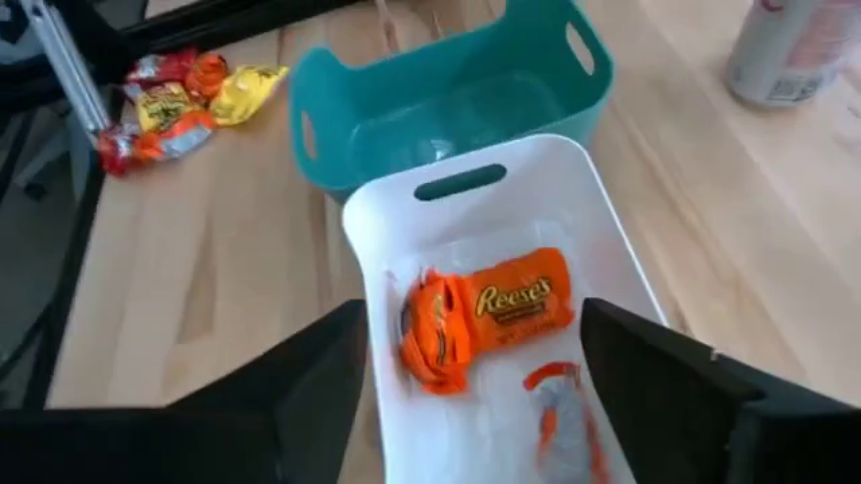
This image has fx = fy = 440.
### Within the camera frame, is the white tray @ (607, 230) situated up or down from the orange candy @ (486, 316)?
up

### If the white tray @ (607, 230) stays put, does the gripper need to shift left to align with it?
No

### In the photo, do the fingertips sit to the right or to the left of the orange candy @ (486, 316)?
left

